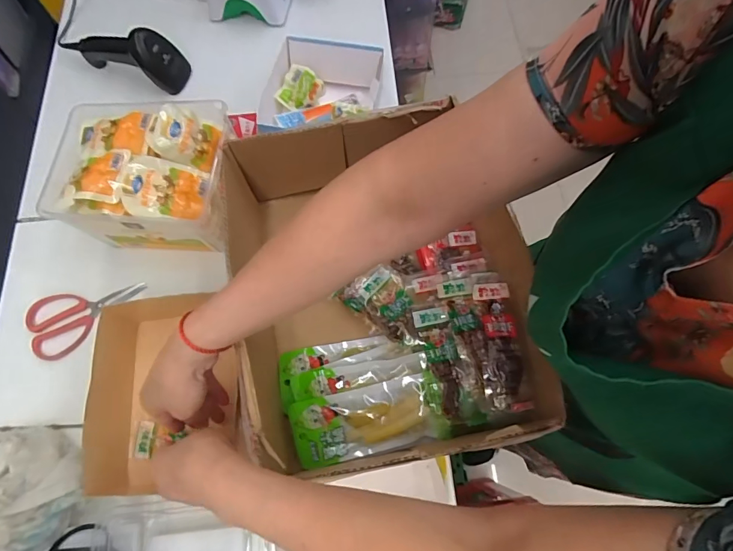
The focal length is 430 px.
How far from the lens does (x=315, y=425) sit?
1.564ft

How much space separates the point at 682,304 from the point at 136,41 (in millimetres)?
767

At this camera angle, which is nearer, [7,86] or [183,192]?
[183,192]

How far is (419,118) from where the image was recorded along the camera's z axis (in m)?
0.494

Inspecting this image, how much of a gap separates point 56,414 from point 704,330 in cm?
64.8

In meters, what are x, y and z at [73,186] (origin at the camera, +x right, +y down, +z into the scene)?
(-0.330, -0.101, 0.481)

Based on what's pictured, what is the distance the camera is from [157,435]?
19.43 inches

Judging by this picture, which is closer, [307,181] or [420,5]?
[307,181]

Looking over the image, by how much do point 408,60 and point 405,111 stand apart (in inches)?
33.29

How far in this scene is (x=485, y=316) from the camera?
1.452ft

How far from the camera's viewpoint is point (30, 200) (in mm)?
660

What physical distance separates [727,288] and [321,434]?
0.392m

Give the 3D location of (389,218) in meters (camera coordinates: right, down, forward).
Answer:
(0.017, -0.041, 0.307)

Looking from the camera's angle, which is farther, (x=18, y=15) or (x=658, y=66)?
(x=18, y=15)

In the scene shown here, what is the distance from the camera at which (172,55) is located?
67.3cm

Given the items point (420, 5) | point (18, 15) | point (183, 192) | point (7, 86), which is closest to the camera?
point (183, 192)

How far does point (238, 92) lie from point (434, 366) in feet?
1.967

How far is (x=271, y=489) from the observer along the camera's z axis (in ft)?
0.991

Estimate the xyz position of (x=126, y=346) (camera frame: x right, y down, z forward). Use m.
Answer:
(-0.285, 0.085, 0.506)

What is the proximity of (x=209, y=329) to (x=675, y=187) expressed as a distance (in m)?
0.324

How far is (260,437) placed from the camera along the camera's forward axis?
37.1cm

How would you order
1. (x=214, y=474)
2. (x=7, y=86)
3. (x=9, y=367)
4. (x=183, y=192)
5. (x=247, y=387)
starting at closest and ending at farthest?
(x=214, y=474) < (x=247, y=387) < (x=183, y=192) < (x=9, y=367) < (x=7, y=86)

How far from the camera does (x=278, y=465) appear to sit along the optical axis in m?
0.365
